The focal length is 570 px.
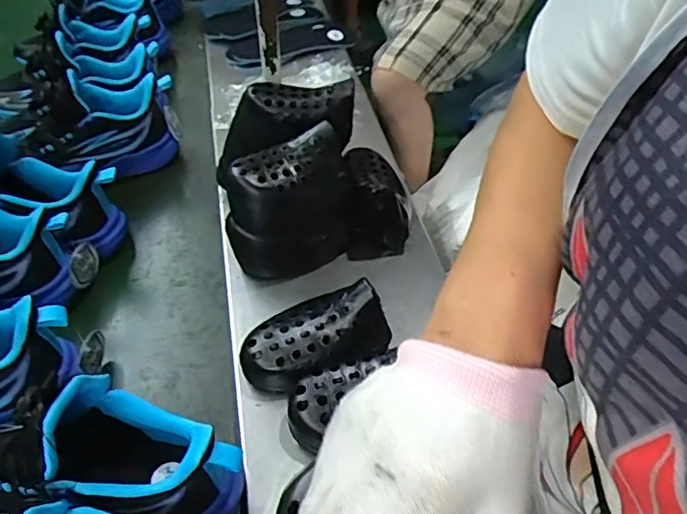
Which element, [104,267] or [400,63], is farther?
[400,63]

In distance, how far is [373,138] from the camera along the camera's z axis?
1073 mm

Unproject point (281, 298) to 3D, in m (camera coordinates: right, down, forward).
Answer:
(-0.068, 0.045, 0.624)

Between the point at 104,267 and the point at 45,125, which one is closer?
the point at 104,267

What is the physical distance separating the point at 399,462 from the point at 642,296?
0.104 m

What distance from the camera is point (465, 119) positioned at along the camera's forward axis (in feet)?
6.992

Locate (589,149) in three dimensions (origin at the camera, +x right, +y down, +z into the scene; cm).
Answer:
(10.0, -4.4, 23.2)

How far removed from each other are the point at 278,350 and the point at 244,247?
5.56 inches

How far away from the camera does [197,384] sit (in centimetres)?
56.6

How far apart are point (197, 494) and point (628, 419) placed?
0.341 m

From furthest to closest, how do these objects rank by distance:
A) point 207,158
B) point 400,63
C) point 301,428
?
point 400,63 > point 207,158 > point 301,428

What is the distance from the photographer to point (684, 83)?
0.169m

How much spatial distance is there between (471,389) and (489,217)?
0.109 meters

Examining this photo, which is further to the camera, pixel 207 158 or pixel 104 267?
pixel 207 158

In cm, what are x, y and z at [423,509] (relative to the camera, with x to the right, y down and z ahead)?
(2.9, 9.1, 20.6)

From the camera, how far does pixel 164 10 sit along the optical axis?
3.800ft

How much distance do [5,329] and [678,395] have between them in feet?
1.753

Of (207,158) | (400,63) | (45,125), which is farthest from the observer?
(400,63)

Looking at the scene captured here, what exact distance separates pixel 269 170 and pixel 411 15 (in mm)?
633

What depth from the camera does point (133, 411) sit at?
1.439ft

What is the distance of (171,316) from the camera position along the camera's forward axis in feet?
2.071

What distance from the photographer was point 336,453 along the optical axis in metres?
0.239

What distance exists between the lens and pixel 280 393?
52.6 centimetres
